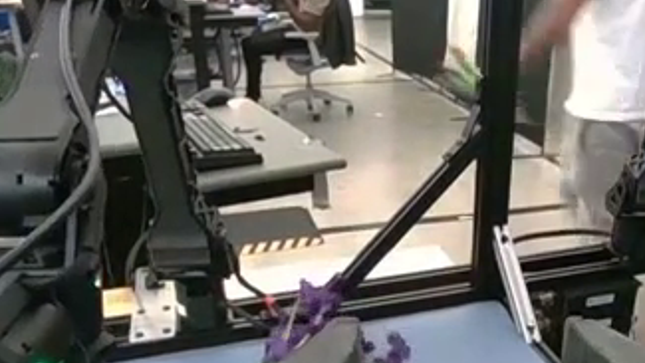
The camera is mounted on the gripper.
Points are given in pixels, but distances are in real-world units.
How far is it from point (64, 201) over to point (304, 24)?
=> Approximately 4.004 metres
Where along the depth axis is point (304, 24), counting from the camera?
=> Approximately 4.247 metres
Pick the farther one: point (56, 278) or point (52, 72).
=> Point (52, 72)
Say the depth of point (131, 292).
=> Approximately 0.858 metres
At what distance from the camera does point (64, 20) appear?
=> Approximately 0.464 metres
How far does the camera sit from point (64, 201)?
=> Approximately 0.371 metres
